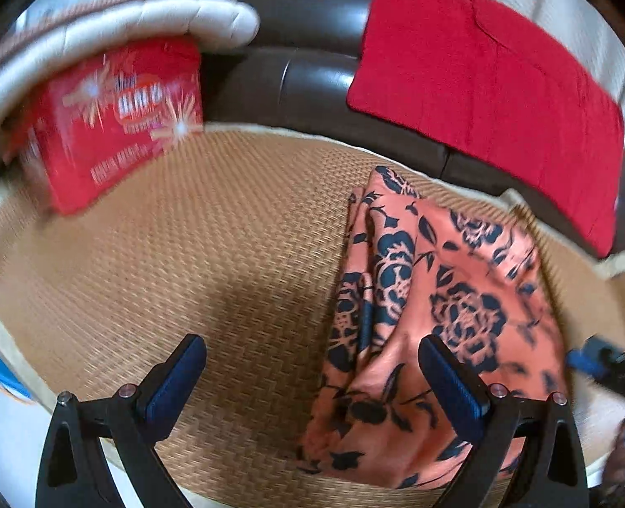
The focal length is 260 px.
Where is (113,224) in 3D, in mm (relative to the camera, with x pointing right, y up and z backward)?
(-224, 35, -222)

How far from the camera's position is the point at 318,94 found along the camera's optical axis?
1.175 ft

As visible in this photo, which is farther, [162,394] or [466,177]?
[466,177]

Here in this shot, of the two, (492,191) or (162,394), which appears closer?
(162,394)

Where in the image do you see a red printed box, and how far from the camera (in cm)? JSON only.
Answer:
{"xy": [115, 118], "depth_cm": 23.6}

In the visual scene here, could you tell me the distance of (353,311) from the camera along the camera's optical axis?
0.17 meters

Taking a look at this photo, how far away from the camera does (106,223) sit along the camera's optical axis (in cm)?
22.2

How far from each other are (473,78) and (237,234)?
1.555 ft

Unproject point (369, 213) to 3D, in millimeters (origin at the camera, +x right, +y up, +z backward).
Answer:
(50, 36, -219)

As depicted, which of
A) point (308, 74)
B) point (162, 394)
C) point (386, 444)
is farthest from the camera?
point (308, 74)

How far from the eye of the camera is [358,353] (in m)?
0.15

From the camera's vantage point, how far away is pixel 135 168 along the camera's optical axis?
0.965ft

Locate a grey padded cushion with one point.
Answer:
[123, 27]

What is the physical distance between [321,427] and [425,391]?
64 millimetres

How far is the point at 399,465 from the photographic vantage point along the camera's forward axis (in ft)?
0.31

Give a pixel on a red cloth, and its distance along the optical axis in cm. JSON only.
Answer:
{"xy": [490, 89], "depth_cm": 30.9}

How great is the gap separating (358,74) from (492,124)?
255 mm

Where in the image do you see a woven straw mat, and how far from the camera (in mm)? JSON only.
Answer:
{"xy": [186, 248], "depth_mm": 215}

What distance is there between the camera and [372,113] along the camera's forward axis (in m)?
0.36

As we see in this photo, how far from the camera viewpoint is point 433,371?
0.09m

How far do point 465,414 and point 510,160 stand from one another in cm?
48.1
